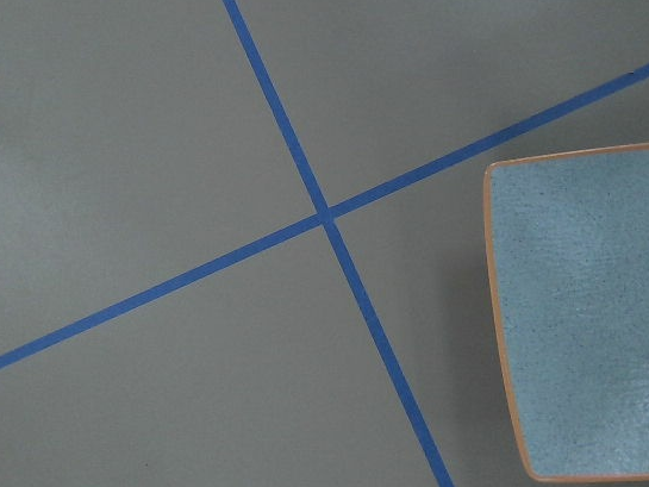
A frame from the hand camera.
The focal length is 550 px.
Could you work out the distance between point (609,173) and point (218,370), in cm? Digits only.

32.1

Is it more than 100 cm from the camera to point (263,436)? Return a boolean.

False

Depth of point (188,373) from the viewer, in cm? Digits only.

44.3

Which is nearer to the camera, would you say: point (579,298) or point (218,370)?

point (579,298)

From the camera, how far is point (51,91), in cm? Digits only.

49.2

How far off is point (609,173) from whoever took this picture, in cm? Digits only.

37.7

